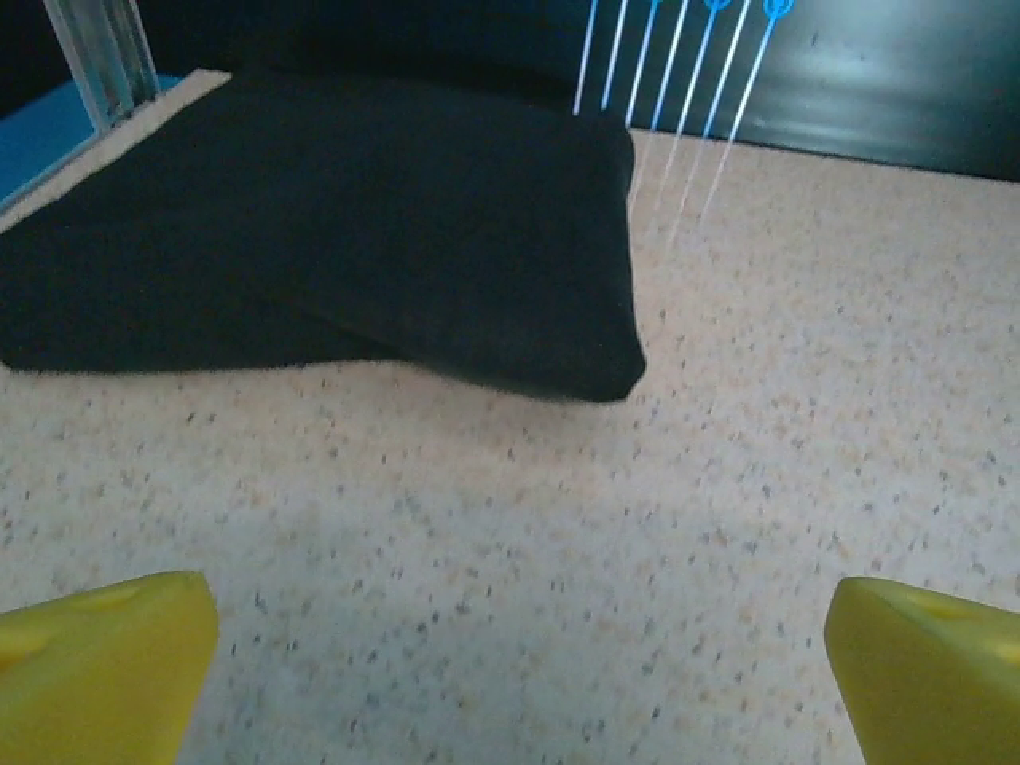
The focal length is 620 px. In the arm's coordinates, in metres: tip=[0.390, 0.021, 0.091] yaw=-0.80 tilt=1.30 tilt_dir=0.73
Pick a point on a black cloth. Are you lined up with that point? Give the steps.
Black cloth: pixel (448, 219)
Going straight down, the gripper lands: below the picture
Offset right in the picture ≈ -0.025 m
Offset up in the picture ≈ 0.181 m
Picture right, in the arm's axes = (cos(yaw), sin(yaw)) = (cos(-0.80), sin(-0.80)) = (0.697, -0.717)
Picture up, in the arm's axes = (-sin(yaw), cos(yaw)) = (0.717, 0.697)
Move = offset right × picture right + offset up × picture up = -0.025 × (0.697, -0.717) + 0.181 × (0.717, 0.697) = (0.112, 0.144) m
Goal = tip + move = (0.390, 0.021) + (0.112, 0.144) = (0.502, 0.165) m
Distance to move = √(0.112² + 0.144²) = 0.182 m
Lined up (within 0.02 m)? 0.182 ≥ 0.02, so no
